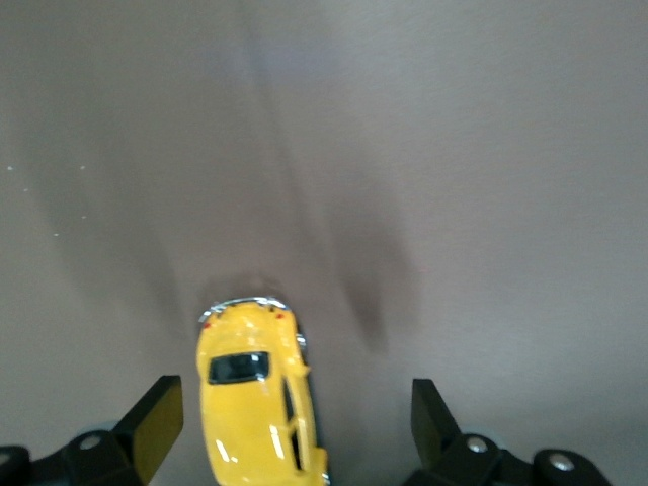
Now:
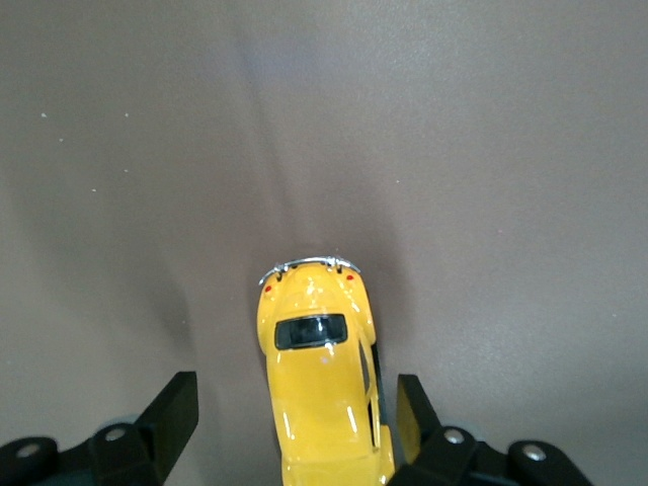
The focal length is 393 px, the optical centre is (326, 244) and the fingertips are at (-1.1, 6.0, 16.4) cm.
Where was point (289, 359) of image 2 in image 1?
[218, 393]
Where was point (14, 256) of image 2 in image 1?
out of view
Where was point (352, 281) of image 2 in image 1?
[282, 320]
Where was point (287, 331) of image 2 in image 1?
[218, 367]
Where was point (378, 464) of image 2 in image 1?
[307, 485]
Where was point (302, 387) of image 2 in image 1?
[230, 417]
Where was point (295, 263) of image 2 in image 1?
[234, 302]
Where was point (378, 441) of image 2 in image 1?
[305, 465]
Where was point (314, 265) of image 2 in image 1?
[249, 304]
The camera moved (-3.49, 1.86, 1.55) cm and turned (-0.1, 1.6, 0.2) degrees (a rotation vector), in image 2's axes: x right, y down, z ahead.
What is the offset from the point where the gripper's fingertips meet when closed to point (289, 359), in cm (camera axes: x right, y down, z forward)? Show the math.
Match in image 1: (218, 393)
Lens distortion: small
With the camera's turn undone = (218, 393) rotated by (0.1, -1.6, -0.2) degrees = (207, 394)
Disparity in x = 207 - 289 = -82 px
Pixels from centre = 207 - 326 = -119 px
Depth = (focal length × move right - pixels from centre × move ahead) / disparity = (393 × (-3.49) - (-119) × 1.55) / (-82) = (-1371.57 - (-184.45)) / (-82) = -1187.12 / (-82) = 14.5 cm
Right of the camera = (x - centre x) × depth / focal length = (289 - 326) × 14.5 / 393 = -1.4 cm
Down from the camera = (y - centre y) × depth / focal length = (359 - 244) × 14.5 / 393 = 4.2 cm
From the fingertips = (right, down, depth) - fingertips = (-1.4, 4.2, 14.5) - (-1.1, 6.0, 16.4) = (-0.3, -1.8, -1.9) cm
If I closed now, would that point be between the fingertips? no
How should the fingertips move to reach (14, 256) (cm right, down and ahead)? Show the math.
Match in image 1: out of view, so can't triangulate
Depth by eye ≈ 17.6 cm
Right of the camera = (x - centre x) × depth / focal length = (14 - 326) × 17.6 / 393 = -14.0 cm
Down from the camera = (y - centre y) × depth / focal length = (256 - 244) × 17.6 / 393 = 0.5 cm
From the fingertips = (right, down, depth) - fingertips = (-14.0, 0.5, 17.6) - (-1.1, 6.0, 16.4) = (-12.9, -5.5, 1.2) cm
If I closed now, would that point be between the fingertips? no
